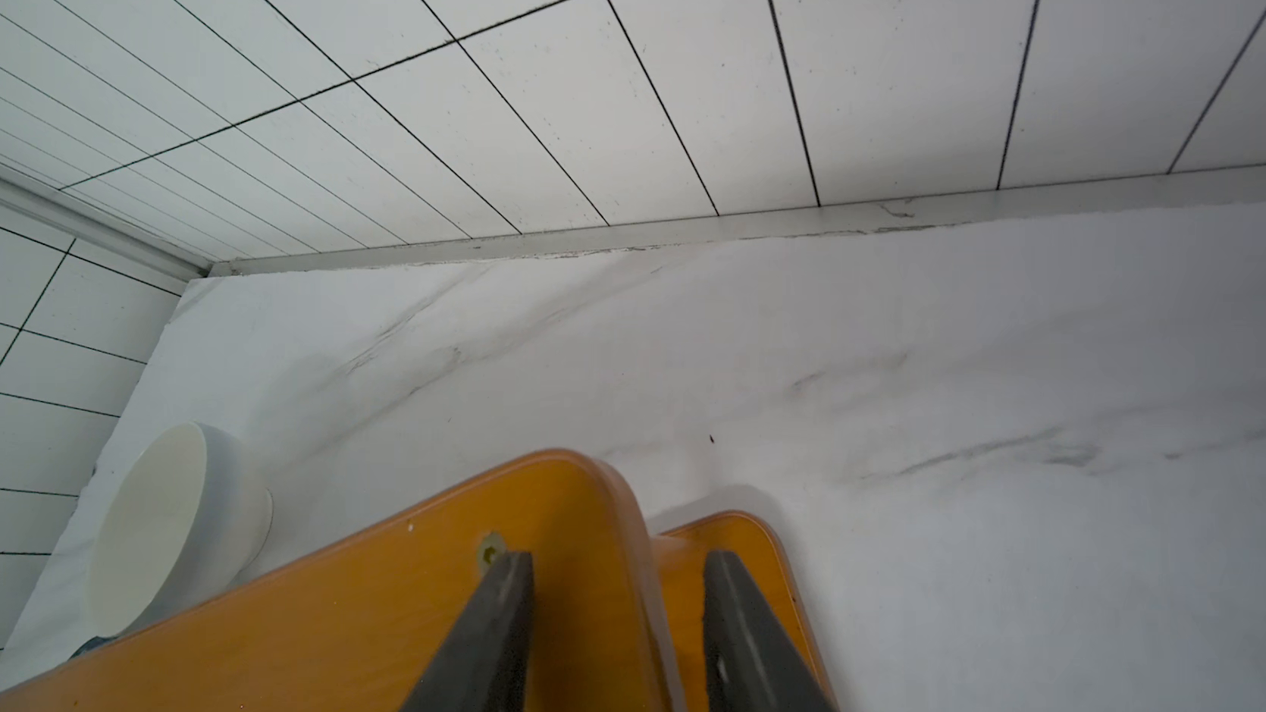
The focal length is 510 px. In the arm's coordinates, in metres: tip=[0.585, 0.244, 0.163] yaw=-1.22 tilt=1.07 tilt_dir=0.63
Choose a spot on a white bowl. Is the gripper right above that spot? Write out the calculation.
White bowl: at (169, 528)
Spot straight below the gripper: (621, 580)
Gap right in the image ≈ -0.379 m
Gap up in the image ≈ 0.038 m
Image right, in the arm's axes = (cos(yaw), sin(yaw)) = (cos(-1.22), sin(-1.22)) = (0.344, -0.939)
Image up, in the arm's axes = (-sin(yaw), cos(yaw)) = (0.939, 0.344)
Move = gap right × image right + gap up × image up = -0.379 × (0.344, -0.939) + 0.038 × (0.939, 0.344) = (-0.095, 0.369) m
Target = tip + move = (0.585, 0.244) + (-0.095, 0.369) = (0.490, 0.613) m
Distance to move = √((-0.095)² + 0.369²) = 0.381 m
Lined up (within 0.02 m)? 0.381 ≥ 0.02, so no
